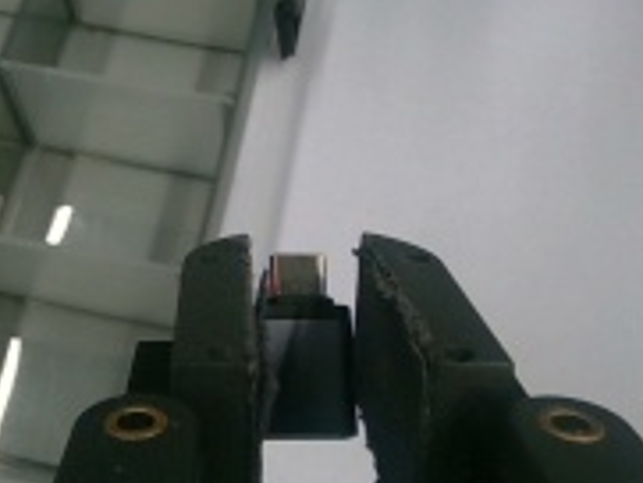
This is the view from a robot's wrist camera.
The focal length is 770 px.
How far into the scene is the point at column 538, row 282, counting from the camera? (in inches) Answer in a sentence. Along the camera's viewing axis, the point at column 538, row 282 is 9.2 in out.
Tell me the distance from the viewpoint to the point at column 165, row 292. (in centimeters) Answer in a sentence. Seen from the camera, the point at column 165, row 292 lies at a depth of 18.7 cm.
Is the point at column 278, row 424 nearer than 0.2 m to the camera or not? yes
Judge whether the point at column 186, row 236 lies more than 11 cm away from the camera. yes
